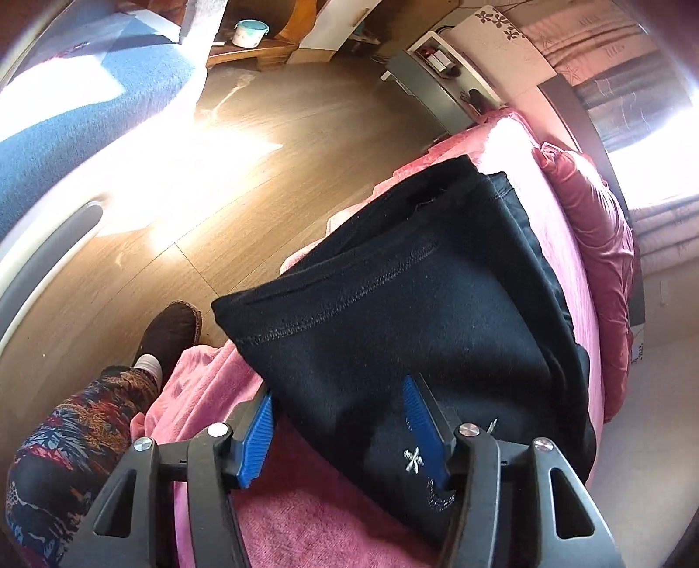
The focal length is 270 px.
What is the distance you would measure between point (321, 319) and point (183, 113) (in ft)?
1.661

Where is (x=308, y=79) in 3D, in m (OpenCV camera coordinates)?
(-0.144, -0.927, 0.804)

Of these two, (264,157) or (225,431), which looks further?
(264,157)

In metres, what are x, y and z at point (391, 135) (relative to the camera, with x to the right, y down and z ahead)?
(0.206, -0.729, 0.976)

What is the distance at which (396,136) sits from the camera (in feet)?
3.258

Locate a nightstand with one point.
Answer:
(437, 79)

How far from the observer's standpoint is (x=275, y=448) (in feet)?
0.352

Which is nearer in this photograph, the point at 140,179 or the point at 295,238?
the point at 140,179

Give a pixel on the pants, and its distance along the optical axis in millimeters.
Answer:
(393, 315), 125 millimeters

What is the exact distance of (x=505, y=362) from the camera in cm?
14.4

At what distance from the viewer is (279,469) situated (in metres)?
0.103

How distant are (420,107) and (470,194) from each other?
62.82 inches

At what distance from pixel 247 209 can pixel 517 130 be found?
896mm

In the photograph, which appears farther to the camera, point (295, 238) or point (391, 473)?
point (295, 238)

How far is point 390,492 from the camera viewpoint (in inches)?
4.04

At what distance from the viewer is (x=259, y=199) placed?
61.0 centimetres

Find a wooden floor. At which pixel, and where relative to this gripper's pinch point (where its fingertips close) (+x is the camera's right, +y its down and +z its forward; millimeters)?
(262,175), offset (-213, -376, 494)

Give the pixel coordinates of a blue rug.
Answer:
(66,109)

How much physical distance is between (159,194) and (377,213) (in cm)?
59.5

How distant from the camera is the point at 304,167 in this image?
703mm

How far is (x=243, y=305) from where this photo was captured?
0.345 ft
